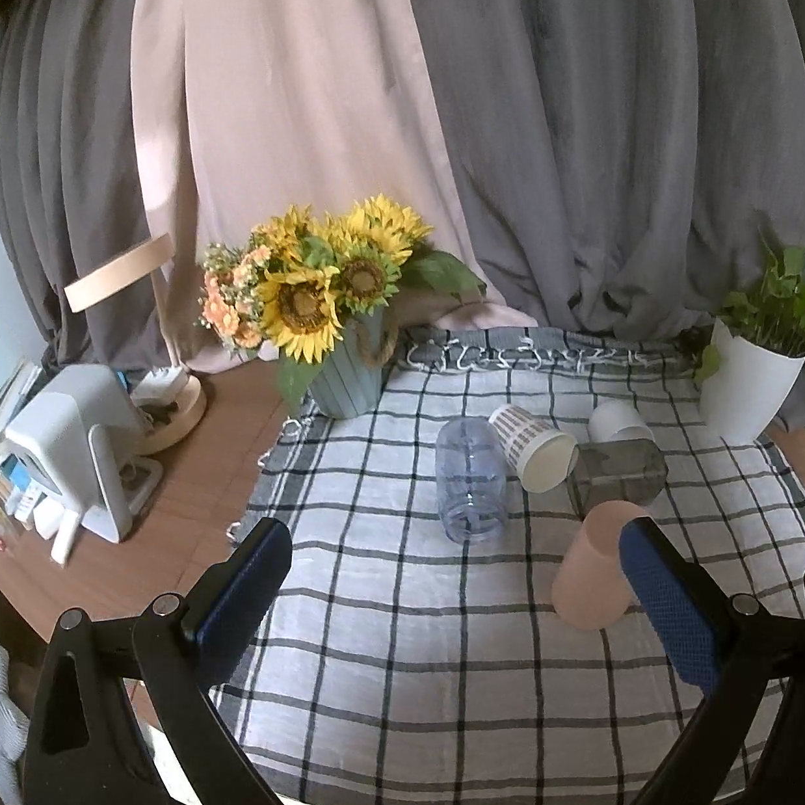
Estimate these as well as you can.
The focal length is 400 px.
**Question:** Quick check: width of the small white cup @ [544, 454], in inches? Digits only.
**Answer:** 2.4

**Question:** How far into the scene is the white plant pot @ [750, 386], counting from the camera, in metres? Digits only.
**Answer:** 0.394

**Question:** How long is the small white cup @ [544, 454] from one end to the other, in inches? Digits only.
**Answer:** 3.9

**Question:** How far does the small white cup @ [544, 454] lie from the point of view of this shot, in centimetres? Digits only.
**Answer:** 38.9

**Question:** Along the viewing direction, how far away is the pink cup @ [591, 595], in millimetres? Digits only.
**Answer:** 263

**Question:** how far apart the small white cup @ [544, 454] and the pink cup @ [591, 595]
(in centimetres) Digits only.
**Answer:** 15.8

